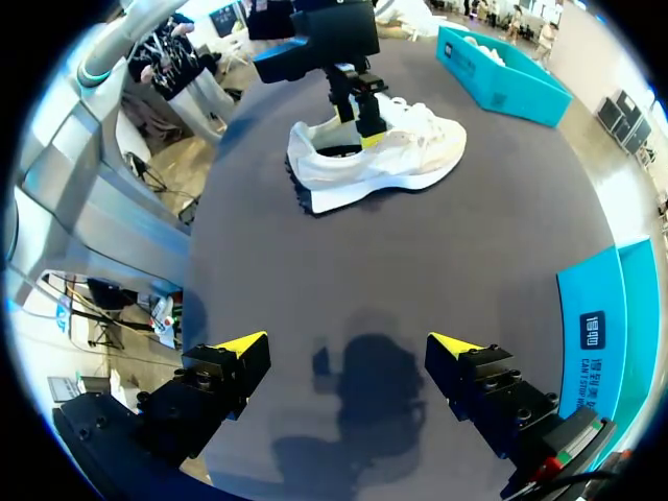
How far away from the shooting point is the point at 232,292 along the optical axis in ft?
0.975

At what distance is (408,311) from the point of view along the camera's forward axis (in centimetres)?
26.3

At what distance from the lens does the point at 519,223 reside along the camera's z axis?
278 mm

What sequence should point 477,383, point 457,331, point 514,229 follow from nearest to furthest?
point 477,383, point 457,331, point 514,229

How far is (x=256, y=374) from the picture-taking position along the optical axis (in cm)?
8.9

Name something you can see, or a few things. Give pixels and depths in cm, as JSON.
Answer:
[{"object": "shoe", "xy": [381, 156], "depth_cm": 26.0}]

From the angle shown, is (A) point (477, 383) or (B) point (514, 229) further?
(B) point (514, 229)

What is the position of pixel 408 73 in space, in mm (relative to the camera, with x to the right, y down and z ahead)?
(167, -509, 436)

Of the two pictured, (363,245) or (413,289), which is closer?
(413,289)

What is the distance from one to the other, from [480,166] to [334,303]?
339 mm

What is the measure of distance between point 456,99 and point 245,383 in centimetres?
61.6

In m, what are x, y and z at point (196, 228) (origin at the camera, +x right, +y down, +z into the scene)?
(-0.290, -0.055, 0.345)

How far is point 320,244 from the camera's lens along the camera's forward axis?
0.997 feet

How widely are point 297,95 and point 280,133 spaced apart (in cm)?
15.9

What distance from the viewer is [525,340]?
8.83 inches

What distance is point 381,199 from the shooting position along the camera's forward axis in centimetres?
31.5

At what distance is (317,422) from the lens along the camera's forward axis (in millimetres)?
229

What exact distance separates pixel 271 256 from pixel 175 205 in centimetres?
183.3
